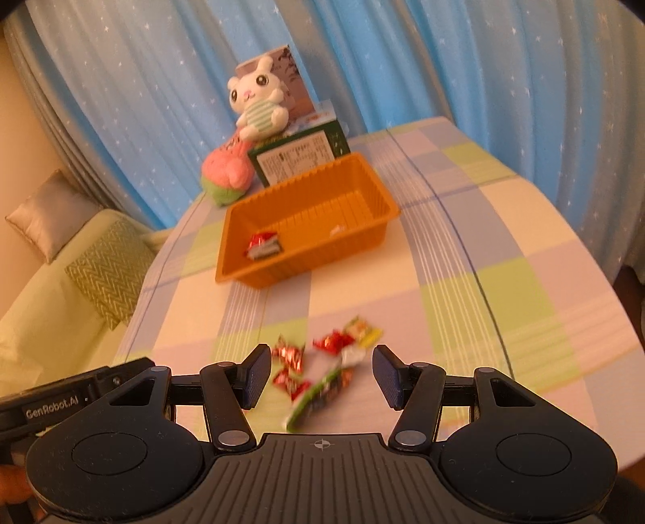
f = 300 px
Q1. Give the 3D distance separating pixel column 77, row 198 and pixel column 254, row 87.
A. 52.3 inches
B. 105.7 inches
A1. A

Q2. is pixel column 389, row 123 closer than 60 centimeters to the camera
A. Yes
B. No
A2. B

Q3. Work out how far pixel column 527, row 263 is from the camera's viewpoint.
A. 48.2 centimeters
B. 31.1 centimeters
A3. B

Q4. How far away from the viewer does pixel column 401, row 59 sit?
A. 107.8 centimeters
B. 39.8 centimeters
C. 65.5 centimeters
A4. C

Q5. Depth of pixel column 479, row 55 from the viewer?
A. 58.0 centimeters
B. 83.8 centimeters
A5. A

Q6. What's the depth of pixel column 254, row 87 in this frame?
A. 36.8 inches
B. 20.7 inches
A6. B

